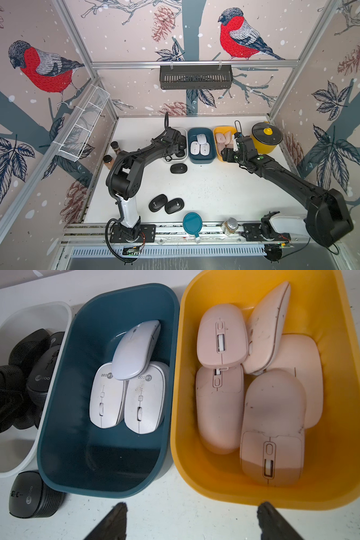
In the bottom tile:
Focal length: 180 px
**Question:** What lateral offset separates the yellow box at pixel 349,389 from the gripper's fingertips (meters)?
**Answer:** 0.136 meters to the right

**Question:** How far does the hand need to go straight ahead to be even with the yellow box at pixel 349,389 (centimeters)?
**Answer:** 8.7 centimeters

